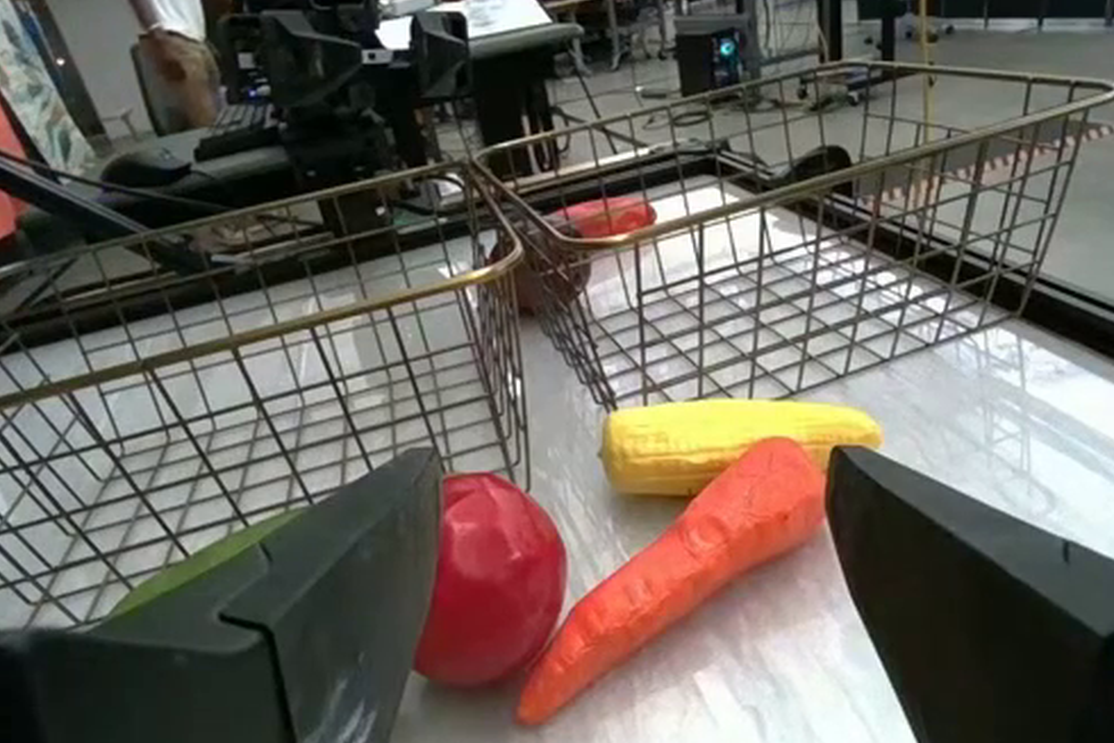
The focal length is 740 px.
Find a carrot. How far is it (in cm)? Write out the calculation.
Position in the image: (683, 569)
Edge pixels: (517, 711), (815, 463)
Apparent size = sqrt((815 - 517)^2 + (711 - 463)^2) = 388 px
True size: about 14.7 cm
Distance from the camera = focal length * true size / apparent size = 740 * 14.7 / 388 = 28.0 cm
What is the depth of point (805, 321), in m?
0.467
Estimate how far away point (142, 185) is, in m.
1.081
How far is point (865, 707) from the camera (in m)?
0.231
